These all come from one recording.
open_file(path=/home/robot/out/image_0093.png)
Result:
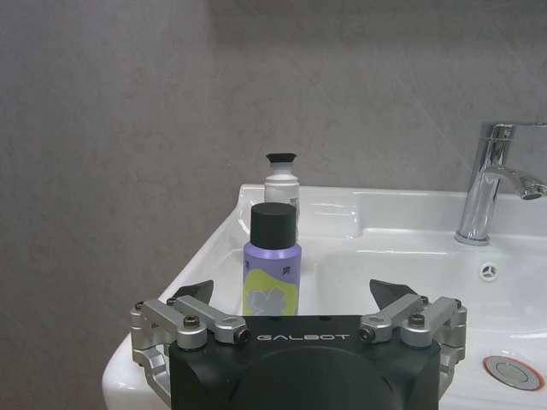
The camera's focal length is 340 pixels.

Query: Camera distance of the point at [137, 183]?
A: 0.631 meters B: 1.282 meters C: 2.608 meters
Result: A
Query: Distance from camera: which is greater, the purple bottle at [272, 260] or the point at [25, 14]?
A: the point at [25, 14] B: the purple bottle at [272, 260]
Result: A
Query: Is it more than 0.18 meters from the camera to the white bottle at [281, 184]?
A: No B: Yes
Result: B
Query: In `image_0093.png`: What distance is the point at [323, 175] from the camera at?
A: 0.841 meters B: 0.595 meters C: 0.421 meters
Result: B
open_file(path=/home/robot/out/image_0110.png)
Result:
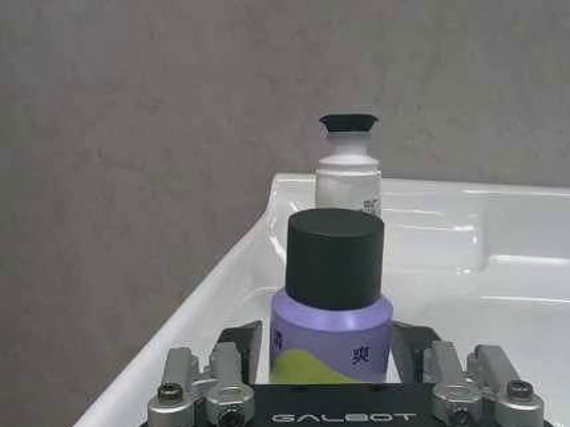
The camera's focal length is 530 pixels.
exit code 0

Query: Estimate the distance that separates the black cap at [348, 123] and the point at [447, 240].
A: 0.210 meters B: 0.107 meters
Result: A
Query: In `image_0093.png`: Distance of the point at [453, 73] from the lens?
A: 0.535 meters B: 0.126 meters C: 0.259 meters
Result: A
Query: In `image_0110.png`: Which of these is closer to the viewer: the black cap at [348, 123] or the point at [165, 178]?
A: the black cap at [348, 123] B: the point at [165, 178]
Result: A
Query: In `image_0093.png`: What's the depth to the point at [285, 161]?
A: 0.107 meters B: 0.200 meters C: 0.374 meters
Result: C
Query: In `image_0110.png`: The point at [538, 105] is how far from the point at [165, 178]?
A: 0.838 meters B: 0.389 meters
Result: B
